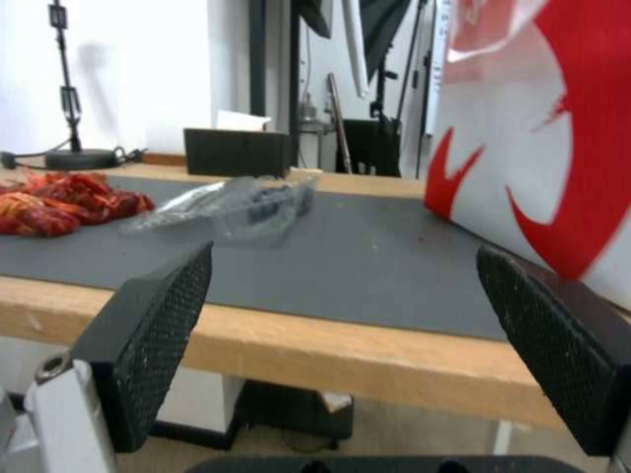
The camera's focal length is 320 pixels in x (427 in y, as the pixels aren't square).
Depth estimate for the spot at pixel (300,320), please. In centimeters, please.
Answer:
I'd say 22.8 centimeters.
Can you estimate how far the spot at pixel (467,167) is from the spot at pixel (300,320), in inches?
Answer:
Looks like 11.1 inches.
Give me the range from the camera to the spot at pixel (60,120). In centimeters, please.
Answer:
Estimated at 91.4 centimeters.
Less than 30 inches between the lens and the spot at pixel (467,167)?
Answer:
Yes
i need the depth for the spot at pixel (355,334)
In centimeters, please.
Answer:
I'd estimate 21.6 centimeters.
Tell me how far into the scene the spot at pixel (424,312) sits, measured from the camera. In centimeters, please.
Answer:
The camera is 23.9 centimeters from the spot at pixel (424,312).
